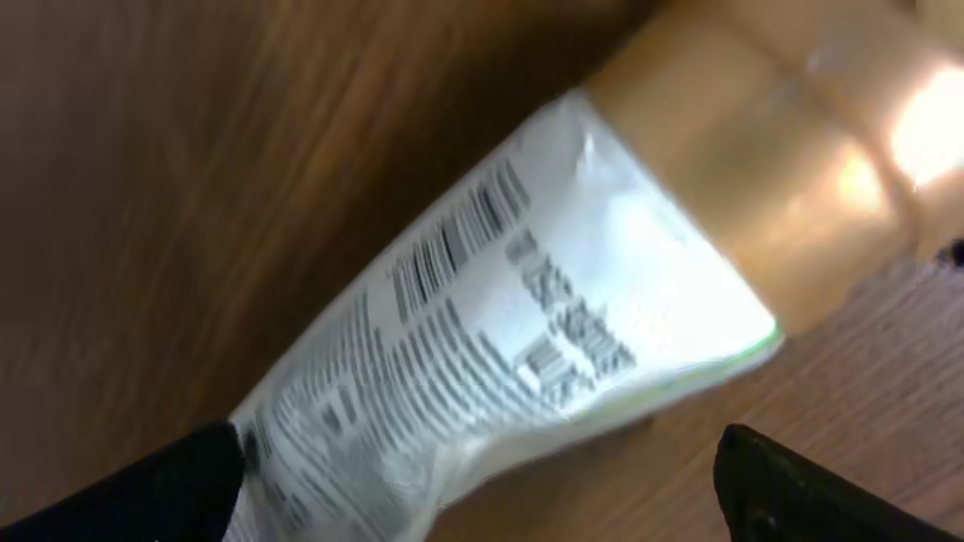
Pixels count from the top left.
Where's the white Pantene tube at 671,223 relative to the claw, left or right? right
